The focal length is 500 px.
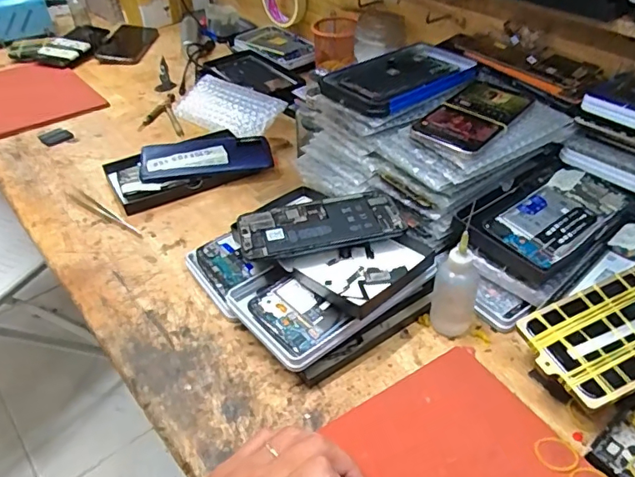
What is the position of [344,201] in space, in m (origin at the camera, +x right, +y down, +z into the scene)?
(0.027, -0.038, 0.511)

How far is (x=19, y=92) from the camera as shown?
0.90 metres

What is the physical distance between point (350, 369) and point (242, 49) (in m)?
0.69

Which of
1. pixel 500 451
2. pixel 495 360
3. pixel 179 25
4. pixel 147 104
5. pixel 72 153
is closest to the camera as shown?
pixel 500 451

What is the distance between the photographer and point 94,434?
3.640 ft

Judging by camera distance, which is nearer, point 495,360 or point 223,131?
point 495,360

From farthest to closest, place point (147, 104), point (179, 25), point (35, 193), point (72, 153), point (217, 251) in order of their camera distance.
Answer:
point (179, 25) → point (147, 104) → point (72, 153) → point (35, 193) → point (217, 251)

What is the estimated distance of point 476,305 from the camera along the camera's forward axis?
46.2 cm

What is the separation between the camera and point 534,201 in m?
0.49

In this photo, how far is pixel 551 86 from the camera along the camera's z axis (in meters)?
0.54

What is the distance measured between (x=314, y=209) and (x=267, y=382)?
17.5 centimetres

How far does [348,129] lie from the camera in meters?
0.53

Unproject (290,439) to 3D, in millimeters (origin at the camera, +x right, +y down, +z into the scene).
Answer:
(-18, 134, 336)

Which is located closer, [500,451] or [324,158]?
[500,451]

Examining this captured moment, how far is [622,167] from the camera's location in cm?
51.2

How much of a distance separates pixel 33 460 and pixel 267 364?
0.91 metres

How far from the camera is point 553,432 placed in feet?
1.26

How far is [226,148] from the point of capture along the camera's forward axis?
650 mm

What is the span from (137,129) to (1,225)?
0.43 m

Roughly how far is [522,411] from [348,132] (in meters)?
0.31

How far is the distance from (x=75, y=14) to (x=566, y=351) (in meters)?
1.02

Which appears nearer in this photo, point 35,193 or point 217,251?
point 217,251

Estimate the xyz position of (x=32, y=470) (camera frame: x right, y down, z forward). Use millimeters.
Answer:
(-586, 478, 1037)
